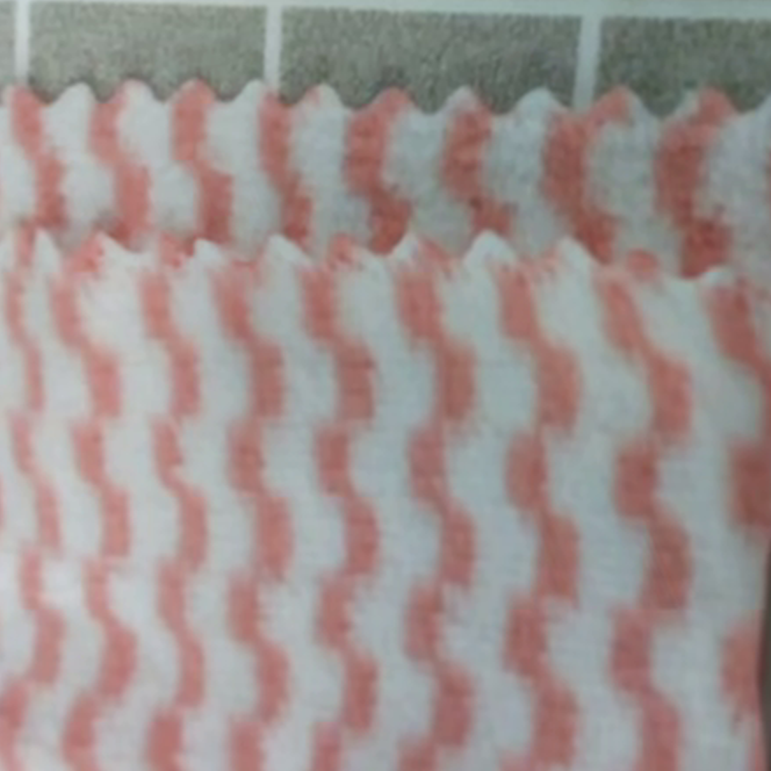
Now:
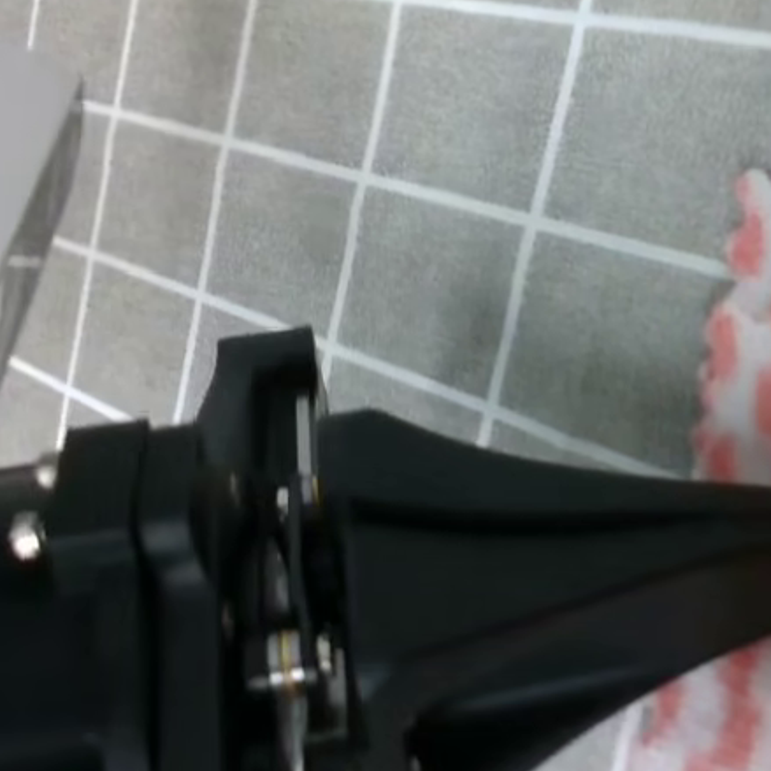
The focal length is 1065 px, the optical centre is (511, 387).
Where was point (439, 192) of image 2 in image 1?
out of view
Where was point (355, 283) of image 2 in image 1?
out of view
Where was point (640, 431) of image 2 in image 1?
out of view
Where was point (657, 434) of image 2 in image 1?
out of view
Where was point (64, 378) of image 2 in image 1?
out of view
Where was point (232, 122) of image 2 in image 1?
out of view
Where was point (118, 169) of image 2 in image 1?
out of view
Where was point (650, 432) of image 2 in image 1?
out of view
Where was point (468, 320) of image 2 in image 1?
out of view
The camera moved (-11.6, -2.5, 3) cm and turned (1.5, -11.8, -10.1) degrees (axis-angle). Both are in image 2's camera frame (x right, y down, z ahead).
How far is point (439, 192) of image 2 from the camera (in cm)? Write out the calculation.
Same point in image 1: out of view, so can't triangulate
Depth by eye ≈ 22.6 cm
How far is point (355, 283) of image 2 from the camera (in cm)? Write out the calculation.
Same point in image 1: out of view, so can't triangulate
Depth by eye ≈ 24.0 cm
